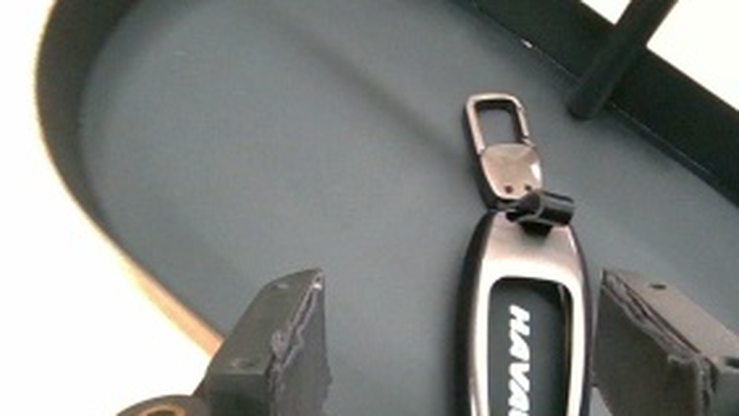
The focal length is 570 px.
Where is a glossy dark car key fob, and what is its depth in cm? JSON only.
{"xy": [522, 304], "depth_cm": 17.3}
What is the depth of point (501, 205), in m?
0.188
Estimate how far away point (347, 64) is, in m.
0.206
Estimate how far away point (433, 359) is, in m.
0.178
